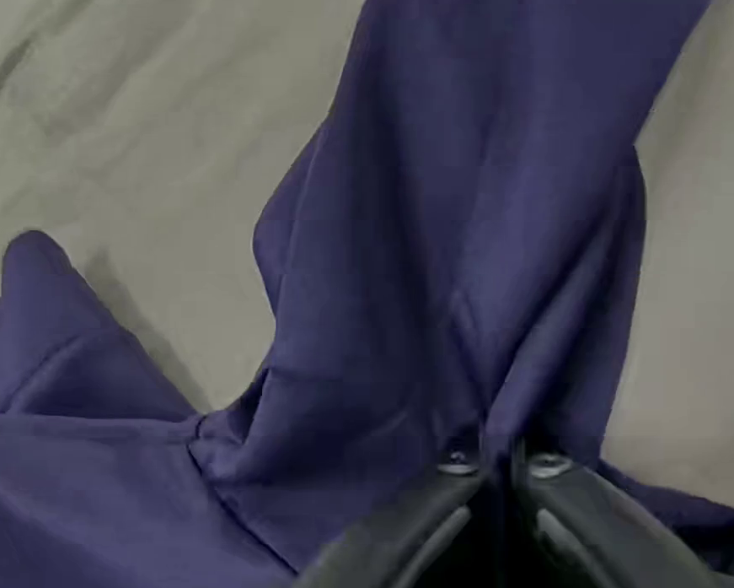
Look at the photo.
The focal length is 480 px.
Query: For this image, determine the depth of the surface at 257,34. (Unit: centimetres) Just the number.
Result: 15.8
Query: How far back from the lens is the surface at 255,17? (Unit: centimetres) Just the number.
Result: 16.1
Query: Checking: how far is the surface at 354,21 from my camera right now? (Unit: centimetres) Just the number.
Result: 14.6
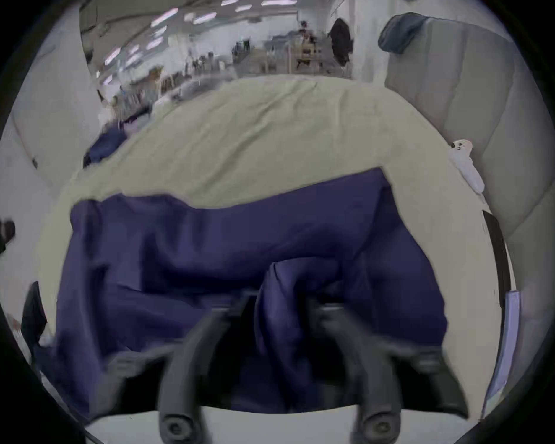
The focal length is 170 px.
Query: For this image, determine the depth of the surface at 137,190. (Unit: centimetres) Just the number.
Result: 19.1
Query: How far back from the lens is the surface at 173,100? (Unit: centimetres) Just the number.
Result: 50.0
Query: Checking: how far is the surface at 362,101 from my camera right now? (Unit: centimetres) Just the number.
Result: 30.2
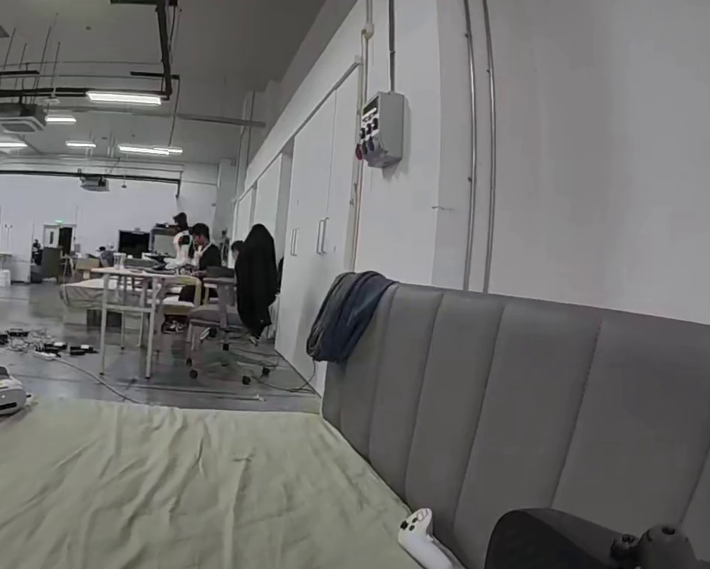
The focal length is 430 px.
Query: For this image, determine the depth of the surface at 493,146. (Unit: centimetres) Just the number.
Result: 202.3
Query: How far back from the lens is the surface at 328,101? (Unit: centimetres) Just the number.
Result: 350.3
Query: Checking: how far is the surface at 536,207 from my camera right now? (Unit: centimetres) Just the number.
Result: 199.9
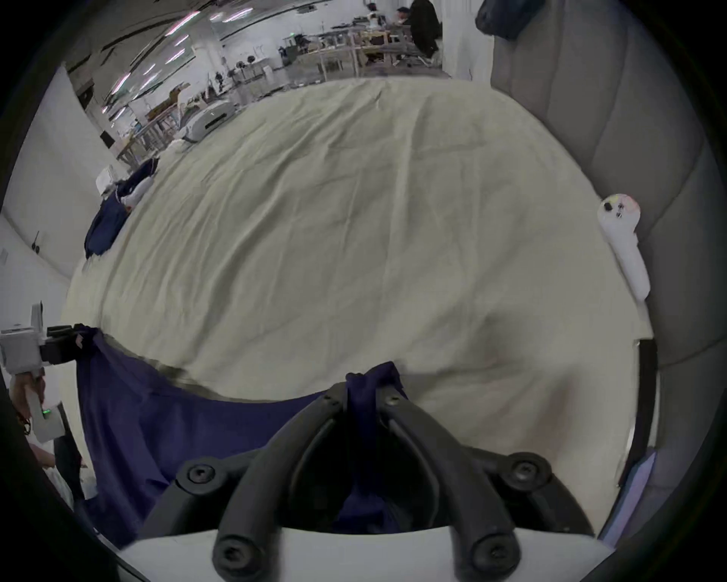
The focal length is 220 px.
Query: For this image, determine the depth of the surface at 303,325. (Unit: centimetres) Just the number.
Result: 13.8
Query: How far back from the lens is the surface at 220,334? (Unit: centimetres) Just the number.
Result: 14.1
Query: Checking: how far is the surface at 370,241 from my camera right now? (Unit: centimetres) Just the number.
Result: 15.8
